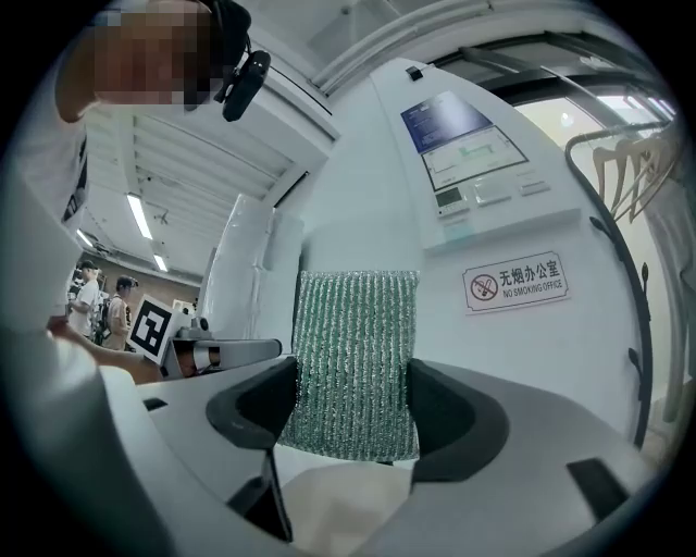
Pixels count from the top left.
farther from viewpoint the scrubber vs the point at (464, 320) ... the point at (464, 320)
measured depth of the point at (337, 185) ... 87.9 cm
